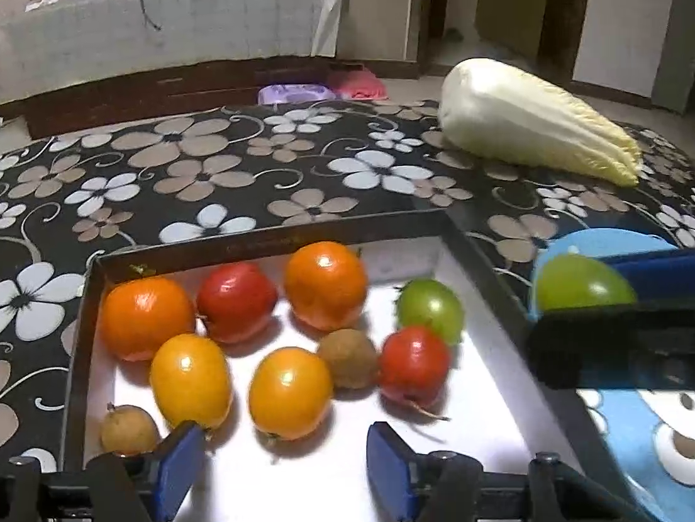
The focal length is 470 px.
Which is the more compact object in reality, the red apple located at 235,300 or the large pale napa cabbage?
The red apple.
To reach where the large pale napa cabbage sits, must the red apple move closer to the camera or farther from the camera?
Farther.
How does the small round orange fruit located at 326,278 compare with the large pale napa cabbage in distance from the camera? Answer farther or closer.
Closer.
Imagine someone sliding the red apple over to the large pale napa cabbage. Right or left, in the image?
Right.
